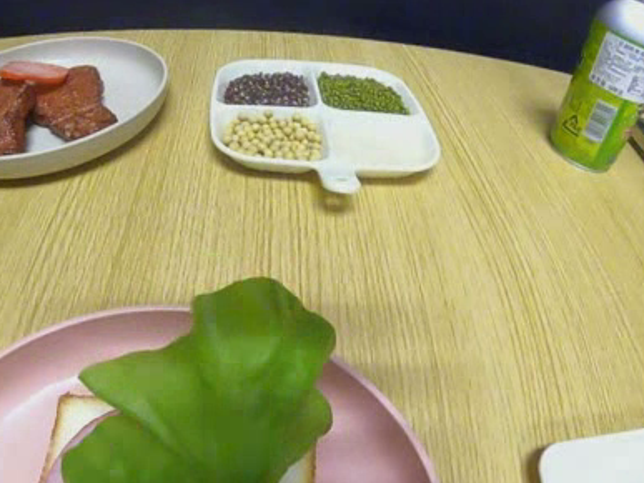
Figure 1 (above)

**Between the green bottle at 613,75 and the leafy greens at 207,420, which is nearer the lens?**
The leafy greens.

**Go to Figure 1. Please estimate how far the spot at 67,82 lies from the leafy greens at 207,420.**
Approximately 36.1cm.

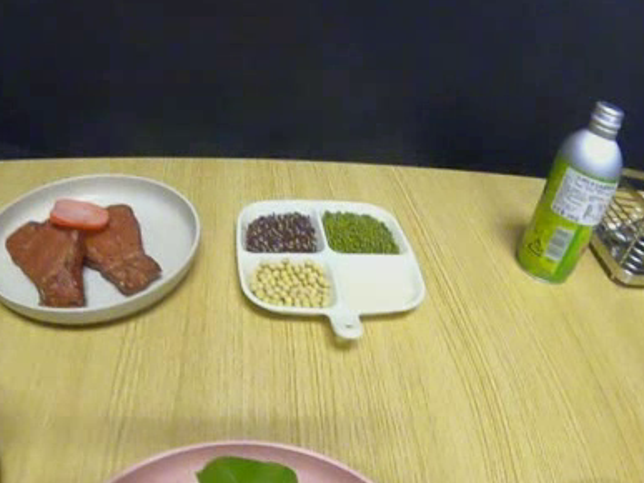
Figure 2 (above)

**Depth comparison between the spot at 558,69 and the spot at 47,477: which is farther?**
The spot at 558,69.

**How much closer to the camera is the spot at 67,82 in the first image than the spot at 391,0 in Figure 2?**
22.6cm.

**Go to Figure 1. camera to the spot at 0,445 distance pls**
Approximately 17.2cm.

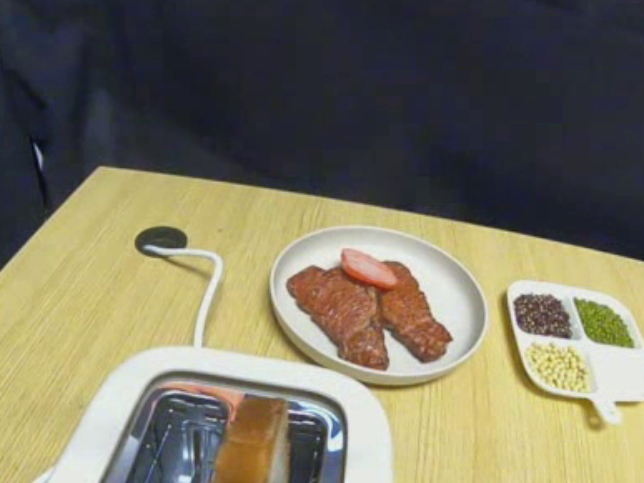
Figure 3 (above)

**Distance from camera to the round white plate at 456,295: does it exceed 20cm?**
Yes.

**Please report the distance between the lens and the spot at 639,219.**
Approximately 71.0cm.

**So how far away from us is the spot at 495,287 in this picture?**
Approximately 56.4cm.

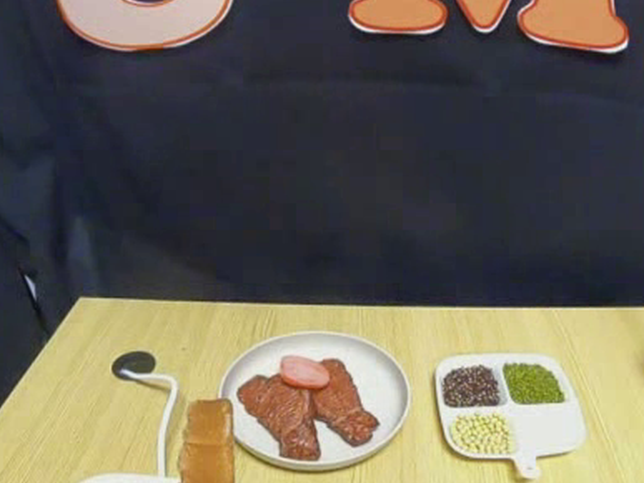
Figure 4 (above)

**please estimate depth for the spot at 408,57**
Approximately 66.6cm.

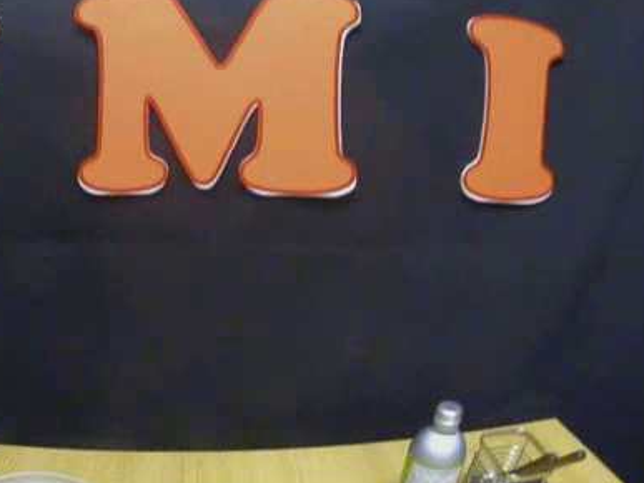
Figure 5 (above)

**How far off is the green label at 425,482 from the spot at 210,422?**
Approximately 39.0cm.

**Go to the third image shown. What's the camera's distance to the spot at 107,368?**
Approximately 39.4cm.

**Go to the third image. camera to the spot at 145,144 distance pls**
Approximately 83.4cm.

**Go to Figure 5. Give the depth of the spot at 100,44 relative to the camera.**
Approximately 63.7cm.

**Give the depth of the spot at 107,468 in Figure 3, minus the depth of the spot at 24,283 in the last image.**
-52.2cm.

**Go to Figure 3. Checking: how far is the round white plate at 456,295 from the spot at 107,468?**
Approximately 41.5cm.

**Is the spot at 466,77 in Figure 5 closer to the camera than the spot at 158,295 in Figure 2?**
No.

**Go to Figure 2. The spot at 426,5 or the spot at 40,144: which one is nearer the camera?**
The spot at 426,5.

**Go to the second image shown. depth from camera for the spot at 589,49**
Approximately 66.0cm.

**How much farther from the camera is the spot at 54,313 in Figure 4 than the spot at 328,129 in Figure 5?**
23.8cm.

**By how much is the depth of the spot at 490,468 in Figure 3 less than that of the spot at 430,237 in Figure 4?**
42.0cm.

